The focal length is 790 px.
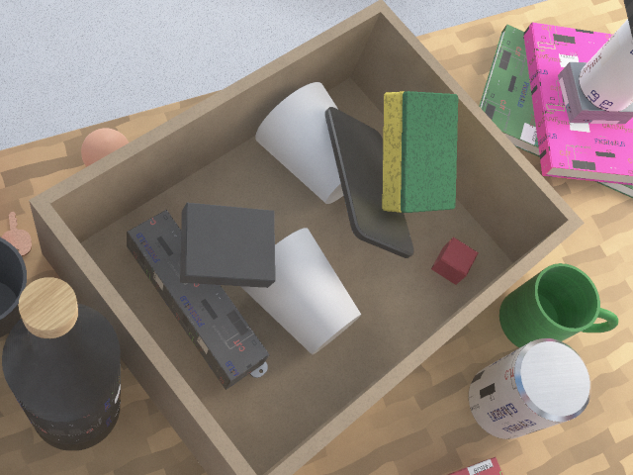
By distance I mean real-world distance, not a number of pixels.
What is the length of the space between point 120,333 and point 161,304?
0.330 ft

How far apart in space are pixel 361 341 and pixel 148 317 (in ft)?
0.680

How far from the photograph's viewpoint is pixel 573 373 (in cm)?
69.6

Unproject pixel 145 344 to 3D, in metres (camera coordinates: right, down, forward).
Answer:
(-0.132, 0.083, 0.611)

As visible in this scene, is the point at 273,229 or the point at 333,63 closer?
the point at 273,229

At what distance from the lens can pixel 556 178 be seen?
2.988 feet

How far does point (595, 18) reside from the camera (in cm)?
102.3

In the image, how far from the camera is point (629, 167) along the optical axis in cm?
89.3

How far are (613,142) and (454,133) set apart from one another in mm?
271

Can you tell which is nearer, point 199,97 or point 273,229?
point 273,229

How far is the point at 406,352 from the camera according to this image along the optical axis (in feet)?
2.570

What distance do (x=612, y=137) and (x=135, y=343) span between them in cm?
59.5

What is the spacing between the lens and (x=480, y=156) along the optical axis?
2.609 ft

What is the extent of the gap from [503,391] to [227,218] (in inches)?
11.43

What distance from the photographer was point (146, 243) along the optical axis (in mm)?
722

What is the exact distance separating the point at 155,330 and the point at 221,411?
0.097m

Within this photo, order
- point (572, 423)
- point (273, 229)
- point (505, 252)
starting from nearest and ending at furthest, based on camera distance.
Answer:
1. point (273, 229)
2. point (572, 423)
3. point (505, 252)

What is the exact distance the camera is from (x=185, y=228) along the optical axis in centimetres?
66.3

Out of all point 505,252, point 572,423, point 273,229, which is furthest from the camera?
point 505,252

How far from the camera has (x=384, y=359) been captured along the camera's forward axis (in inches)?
30.53

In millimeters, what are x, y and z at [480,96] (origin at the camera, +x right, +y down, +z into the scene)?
(194, -167, 932)

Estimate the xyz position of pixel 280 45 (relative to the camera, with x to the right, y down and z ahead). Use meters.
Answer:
(-0.079, -0.419, 1.717)
